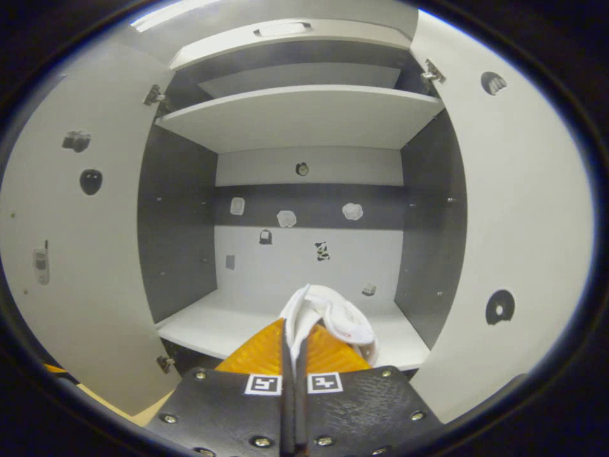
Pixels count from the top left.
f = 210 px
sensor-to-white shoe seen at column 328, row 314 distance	13 centimeters
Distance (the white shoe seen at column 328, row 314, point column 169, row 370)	40 centimeters
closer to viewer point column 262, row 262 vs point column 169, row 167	point column 169, row 167
